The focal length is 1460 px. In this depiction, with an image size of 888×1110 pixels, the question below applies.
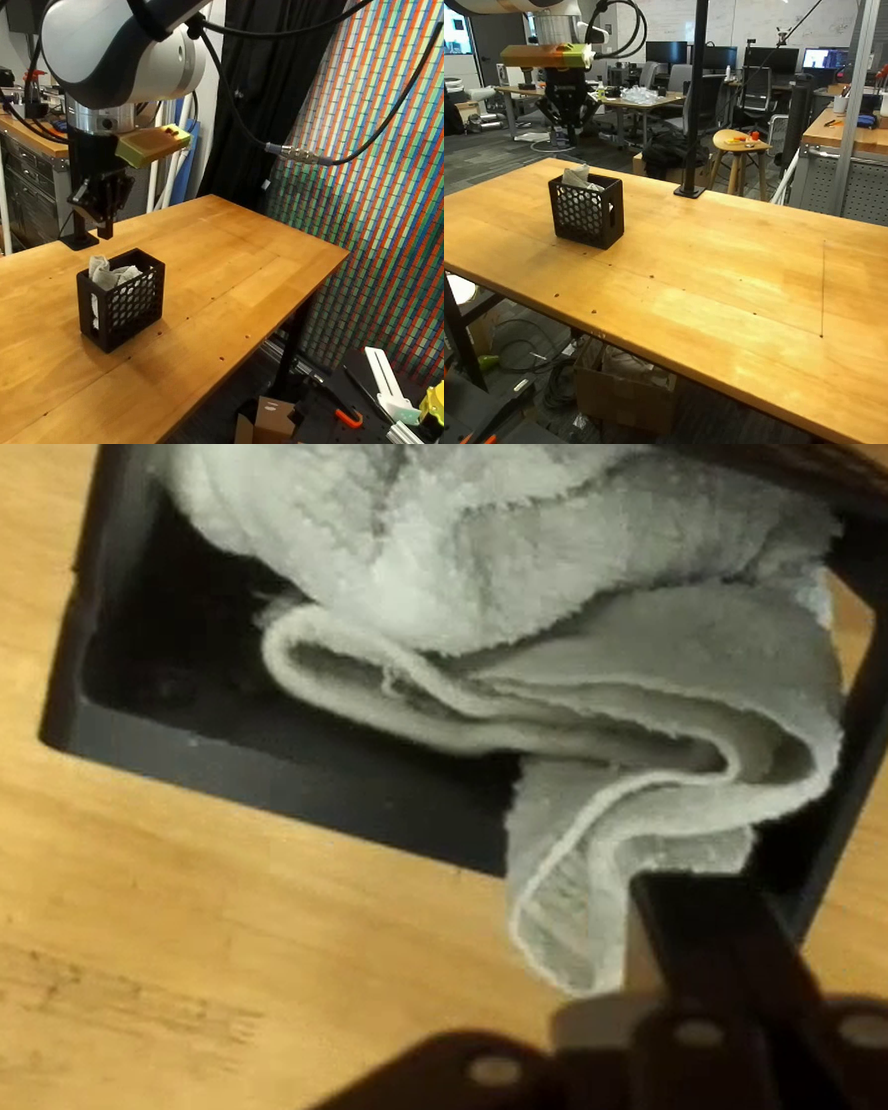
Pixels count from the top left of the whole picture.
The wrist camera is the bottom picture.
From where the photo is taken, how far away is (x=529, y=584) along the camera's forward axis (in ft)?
0.774

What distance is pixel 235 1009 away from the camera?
0.410m

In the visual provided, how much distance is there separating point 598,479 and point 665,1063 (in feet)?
0.446

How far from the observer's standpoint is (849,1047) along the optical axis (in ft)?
0.414

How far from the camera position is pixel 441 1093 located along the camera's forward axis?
0.116 m

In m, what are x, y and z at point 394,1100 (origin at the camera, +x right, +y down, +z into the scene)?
(-0.004, 0.026, 0.116)

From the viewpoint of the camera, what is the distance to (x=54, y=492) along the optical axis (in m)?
0.360

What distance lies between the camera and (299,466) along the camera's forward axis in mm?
235

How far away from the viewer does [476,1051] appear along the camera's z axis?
4.79 inches

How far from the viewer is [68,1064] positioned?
41.8cm

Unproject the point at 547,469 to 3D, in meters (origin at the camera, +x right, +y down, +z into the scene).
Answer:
(0.016, -0.049, 0.233)
